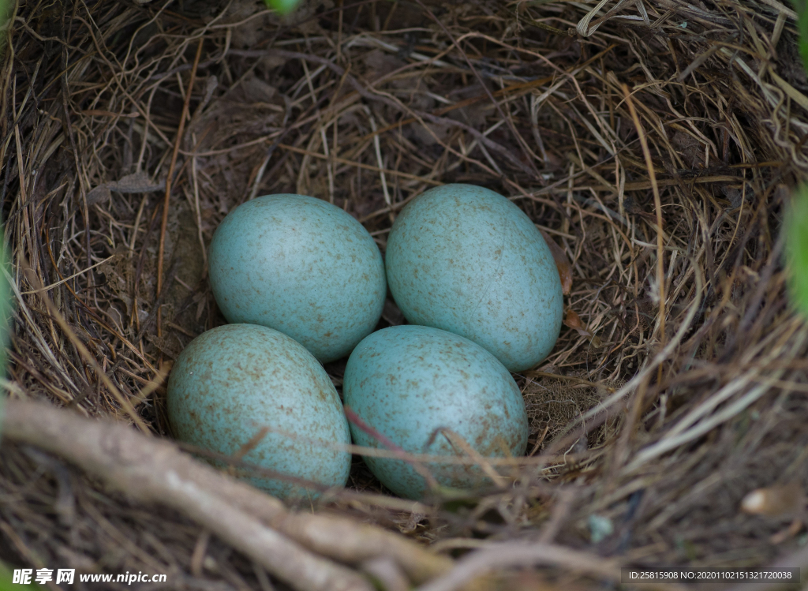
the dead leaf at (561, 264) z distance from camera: 11.2 centimeters
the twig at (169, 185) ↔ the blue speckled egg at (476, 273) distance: 4.5 centimeters
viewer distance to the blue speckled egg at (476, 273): 10.0 centimeters
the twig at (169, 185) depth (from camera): 11.0 centimeters
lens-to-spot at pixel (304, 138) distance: 11.8 centimeters
